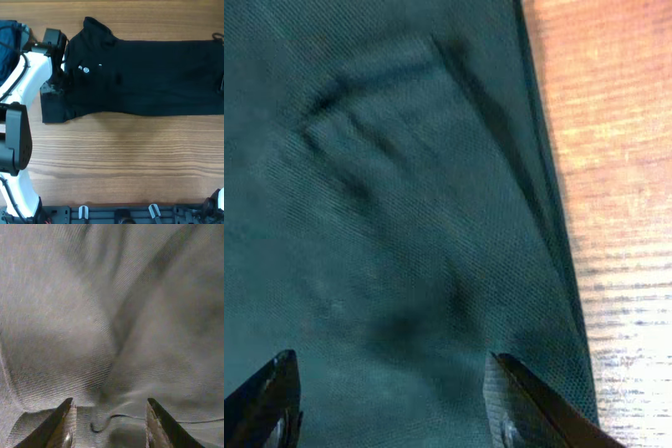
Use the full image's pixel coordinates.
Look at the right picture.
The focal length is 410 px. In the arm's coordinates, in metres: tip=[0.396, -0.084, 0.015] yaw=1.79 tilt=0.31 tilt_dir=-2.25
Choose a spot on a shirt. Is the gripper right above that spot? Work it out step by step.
Shirt: pixel (258, 187)
Where the gripper would land: (416, 331)
Offset right in the picture ≈ -0.046 m
Offset up in the picture ≈ 0.040 m
Picture right, in the arm's axes = (cos(yaw), sin(yaw)) = (cos(1.79), sin(1.79)) = (-0.217, 0.976)
Picture up, in the arm's axes = (-sin(yaw), cos(yaw)) = (-0.976, -0.217)
Move = offset right * picture right + offset up * picture up = -0.046 * (-0.217, 0.976) + 0.040 * (-0.976, -0.217) = (-0.029, -0.054) m
Goal = tip + move = (0.396, -0.084) + (-0.029, -0.054) = (0.367, -0.138) m
Distance to move = sqrt((-0.029)^2 + (-0.054)^2) = 0.061 m
Lined up (within 0.02 m)? 0.061 >= 0.02, so no
